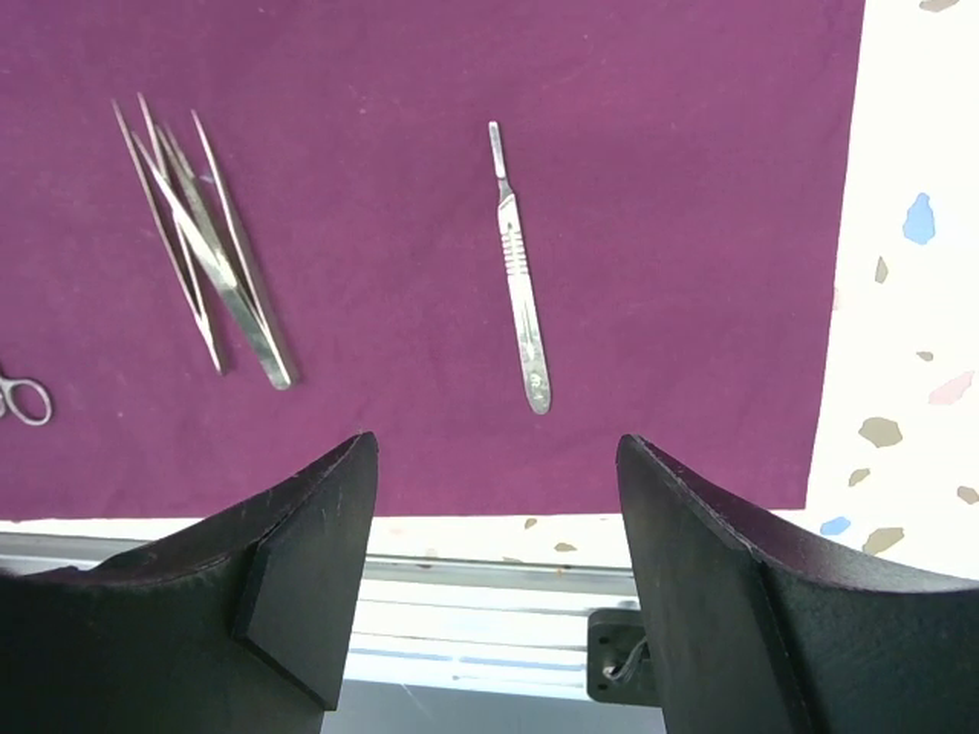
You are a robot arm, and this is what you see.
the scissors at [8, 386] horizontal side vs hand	left
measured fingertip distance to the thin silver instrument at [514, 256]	13.9 centimeters
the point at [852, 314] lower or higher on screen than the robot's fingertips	higher
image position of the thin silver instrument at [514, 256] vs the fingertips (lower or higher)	higher
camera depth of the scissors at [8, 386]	33.6 centimeters
